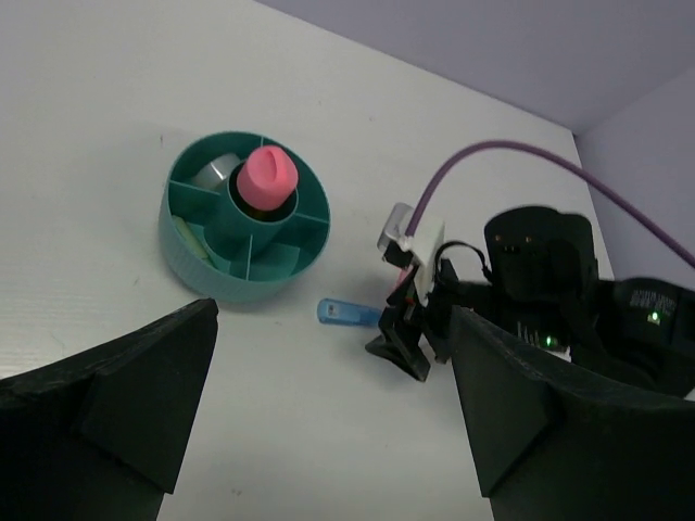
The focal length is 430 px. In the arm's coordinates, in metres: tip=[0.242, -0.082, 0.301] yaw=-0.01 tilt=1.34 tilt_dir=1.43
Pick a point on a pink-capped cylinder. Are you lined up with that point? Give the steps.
Pink-capped cylinder: at (267, 179)
Spot straight below the gripper: (182, 398)
Offset right in the image: about 0.012 m
Offset up in the image: about 0.144 m
Image right, in the arm's axes = (cos(yaw), sin(yaw)) = (cos(-0.01), sin(-0.01)) = (1.000, -0.010)
Image up, in the arm's axes = (-sin(yaw), cos(yaw)) = (0.010, 1.000)
Move = offset right * image right + offset up * image up = 0.012 * (1.000, -0.010) + 0.144 * (0.010, 1.000) = (0.013, 0.144) m
Target = tip + move = (0.242, -0.082) + (0.013, 0.144) = (0.255, 0.062) m
Length of the move = sqrt(0.013^2 + 0.144^2) = 0.145 m
Lined up (within 0.02 m)? 0.145 >= 0.02, so no
